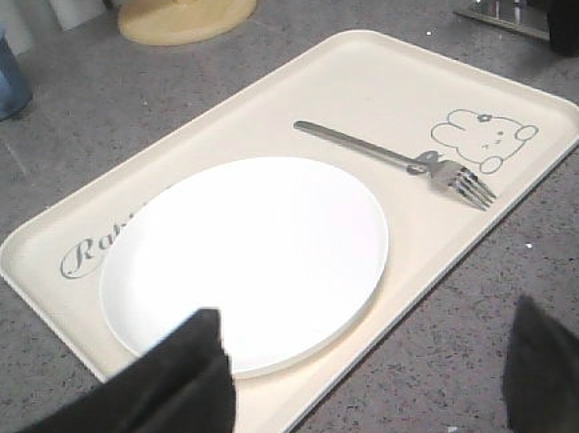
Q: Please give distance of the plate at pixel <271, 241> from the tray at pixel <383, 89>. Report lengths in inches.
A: I get 7.7 inches.
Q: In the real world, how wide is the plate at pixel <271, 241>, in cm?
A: About 18.2 centimeters across.
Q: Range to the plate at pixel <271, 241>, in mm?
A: About 446 millimeters.
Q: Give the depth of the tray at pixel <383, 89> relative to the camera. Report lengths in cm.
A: I'd say 57.3 centimeters.
